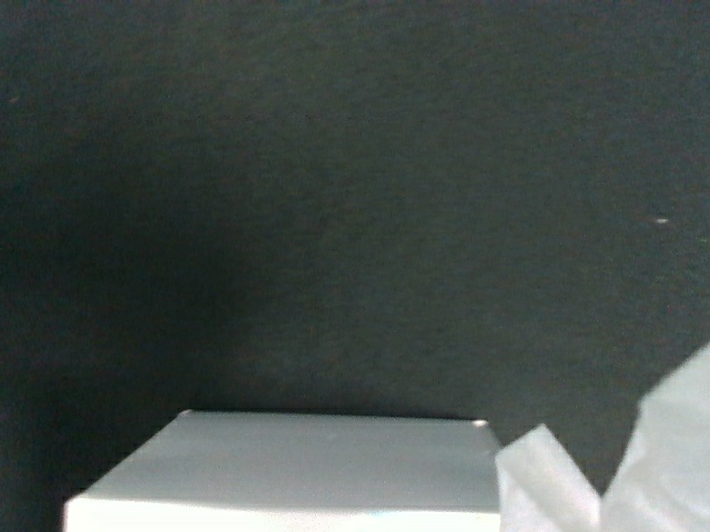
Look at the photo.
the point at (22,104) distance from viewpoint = 10.2 in.
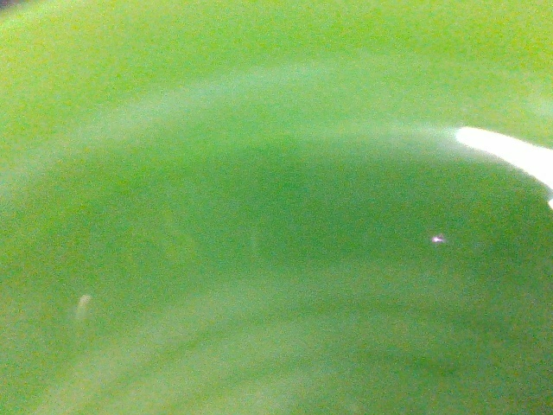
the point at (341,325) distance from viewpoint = 2.8 in.
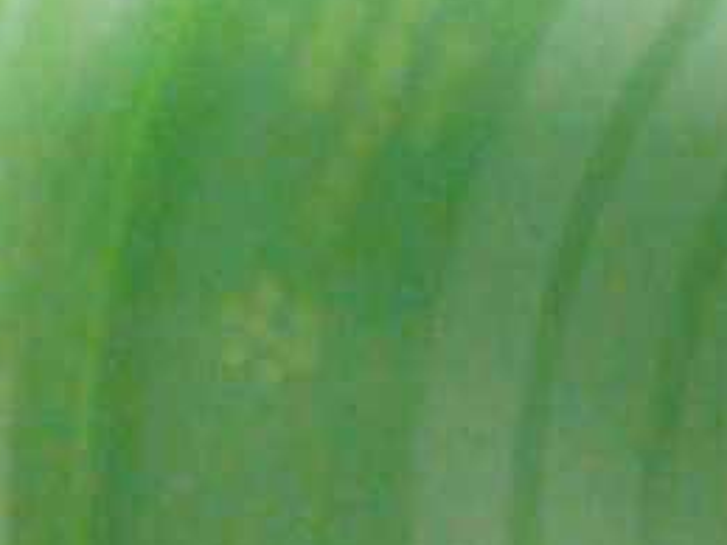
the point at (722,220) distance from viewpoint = 3.6 in.
